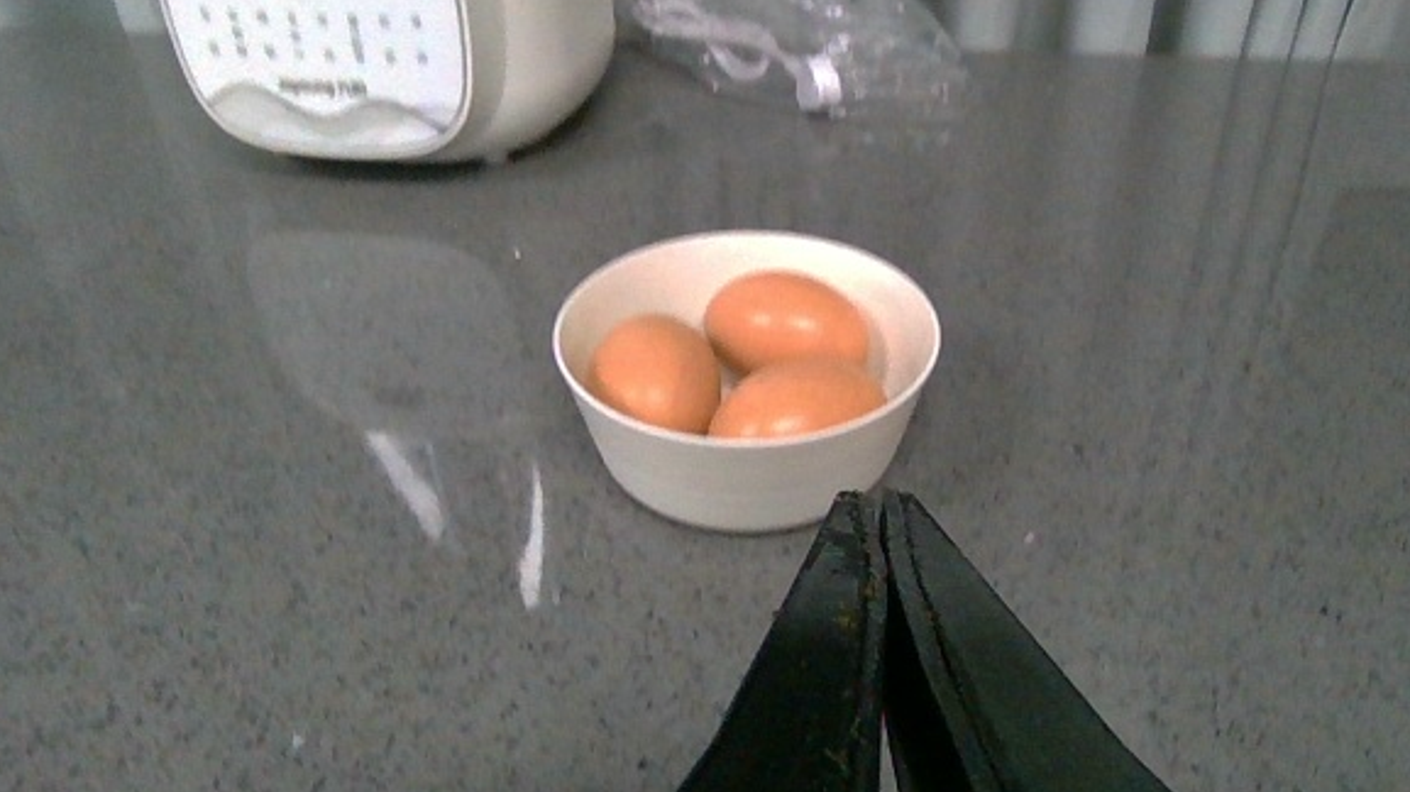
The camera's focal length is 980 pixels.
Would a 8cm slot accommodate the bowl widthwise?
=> no
